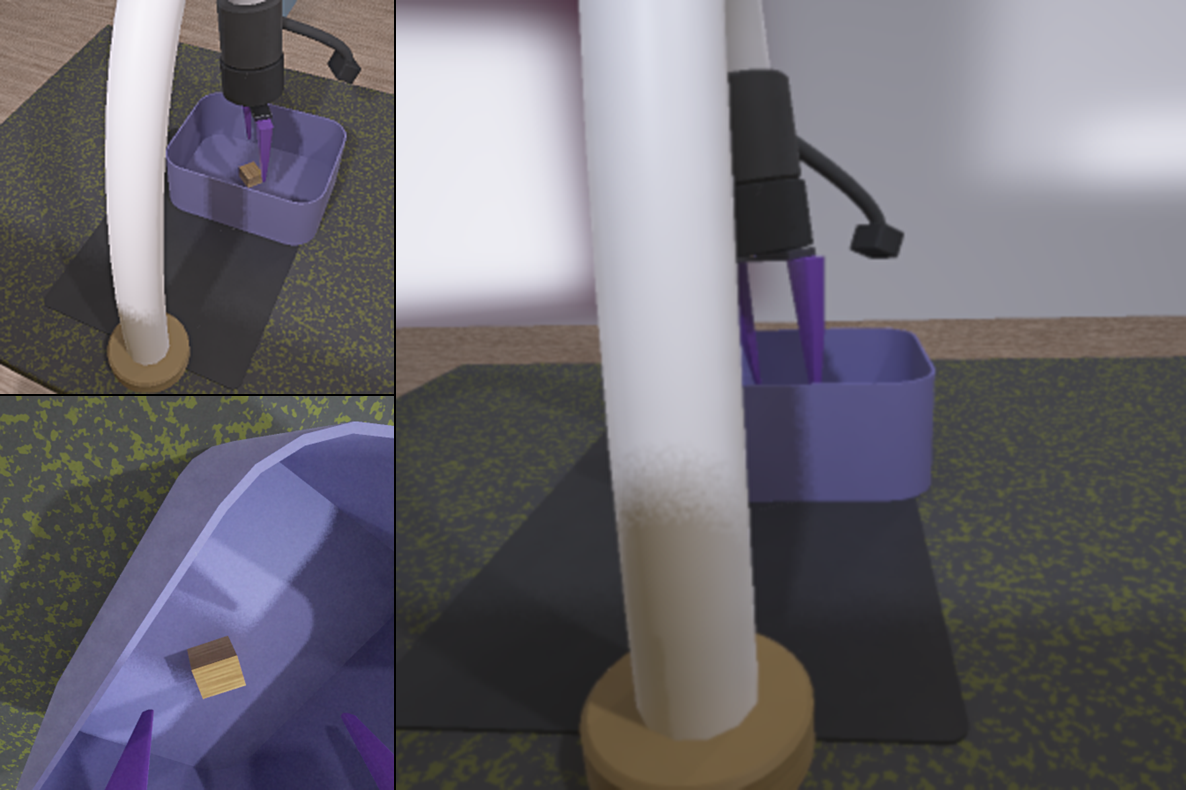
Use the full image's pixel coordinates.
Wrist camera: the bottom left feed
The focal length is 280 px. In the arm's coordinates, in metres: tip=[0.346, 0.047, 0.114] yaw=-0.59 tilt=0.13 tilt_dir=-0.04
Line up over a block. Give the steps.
Block: pixel (216, 666)
Going straight down, the gripper lands at: (230, 671)
Offset right in the picture ≈ -0.009 m
Offset up in the picture ≈ 0.004 m
Picture right, in the arm's axes = (cos(yaw), sin(yaw)) = (cos(-0.59), sin(-0.59)) = (0.831, -0.556)
Picture up, in the arm's axes = (-sin(yaw), cos(yaw)) = (0.556, 0.831)
Move = offset right × picture right + offset up × picture up = -0.009 × (0.831, -0.556) + 0.004 × (0.556, 0.831) = (-0.005, 0.008) m
New position = tip + move = (0.346, 0.047) + (-0.005, 0.008) = (0.341, 0.055) m
Length of the move = √((-0.005)² + 0.008²) = 0.009 m
Lined up to begin with (within 0.02 m)? 0.009 < 0.02, so yes
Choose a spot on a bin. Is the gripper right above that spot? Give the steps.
Bin: pixel (295, 613)
Going straight down, the gripper lands at: (230, 671)
Offset right in the picture ≈ 0.044 m
Offset up in the picture ≈ 0.026 m
Picture right, in the arm's axes = (cos(yaw), sin(yaw)) = (cos(-0.59), sin(-0.59)) = (0.831, -0.556)
Picture up, in the arm's axes = (-sin(yaw), cos(yaw)) = (0.556, 0.831)
Move = offset right × picture right + offset up × picture up = 0.044 × (0.831, -0.556) + 0.026 × (0.556, 0.831) = (0.051, -0.003) m
New position = tip + move = (0.346, 0.047) + (0.051, -0.003) = (0.397, 0.044) m
Length of the move = √(0.051² + (-0.003)²) = 0.051 m
Lined up (within 0.02 m)? 0.051 ≥ 0.02, so no
